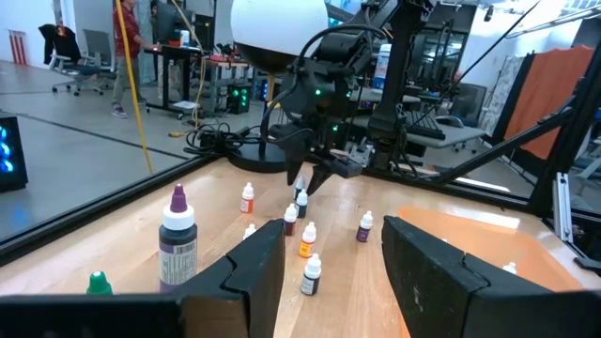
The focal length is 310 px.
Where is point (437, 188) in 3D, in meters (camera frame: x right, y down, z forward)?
(0.320, 0.038, 0.725)

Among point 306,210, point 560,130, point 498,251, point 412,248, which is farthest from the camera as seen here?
point 560,130

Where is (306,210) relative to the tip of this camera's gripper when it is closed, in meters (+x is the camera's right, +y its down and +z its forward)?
(-0.004, 0.048, 0.420)

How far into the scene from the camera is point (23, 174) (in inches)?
82.21

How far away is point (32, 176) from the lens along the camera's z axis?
225.1 centimetres

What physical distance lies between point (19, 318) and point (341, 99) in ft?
1.497

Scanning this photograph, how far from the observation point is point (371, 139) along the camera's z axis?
2.440 ft

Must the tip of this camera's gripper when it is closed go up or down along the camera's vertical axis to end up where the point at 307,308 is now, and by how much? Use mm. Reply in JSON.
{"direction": "down", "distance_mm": 125}

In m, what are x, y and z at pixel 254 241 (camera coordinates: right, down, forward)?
(-0.014, 0.019, 0.084)

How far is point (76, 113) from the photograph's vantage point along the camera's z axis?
12.915ft

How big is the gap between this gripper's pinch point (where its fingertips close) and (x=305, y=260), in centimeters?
30.4

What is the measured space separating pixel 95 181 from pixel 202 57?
7.579ft

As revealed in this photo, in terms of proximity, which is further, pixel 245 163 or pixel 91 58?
pixel 91 58

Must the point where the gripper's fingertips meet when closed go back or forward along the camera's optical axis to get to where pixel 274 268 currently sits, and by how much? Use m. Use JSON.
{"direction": "back", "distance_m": 0.027}

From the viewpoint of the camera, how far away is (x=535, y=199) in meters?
0.674

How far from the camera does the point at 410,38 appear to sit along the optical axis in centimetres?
62.1

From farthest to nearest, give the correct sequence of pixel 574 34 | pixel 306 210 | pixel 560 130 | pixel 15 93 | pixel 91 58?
pixel 91 58, pixel 15 93, pixel 574 34, pixel 560 130, pixel 306 210

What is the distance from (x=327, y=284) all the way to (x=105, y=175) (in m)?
2.652

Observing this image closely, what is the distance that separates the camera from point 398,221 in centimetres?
10.0

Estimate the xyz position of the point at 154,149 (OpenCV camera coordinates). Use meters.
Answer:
(-1.521, -0.232, 3.097)

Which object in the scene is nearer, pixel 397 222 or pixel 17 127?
pixel 397 222

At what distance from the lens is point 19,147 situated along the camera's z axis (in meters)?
2.039

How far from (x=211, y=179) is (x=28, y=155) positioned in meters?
2.934

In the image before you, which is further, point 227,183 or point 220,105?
point 220,105

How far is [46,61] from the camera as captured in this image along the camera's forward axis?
472.3cm

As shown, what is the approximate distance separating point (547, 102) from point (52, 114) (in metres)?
5.581

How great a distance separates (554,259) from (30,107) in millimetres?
5276
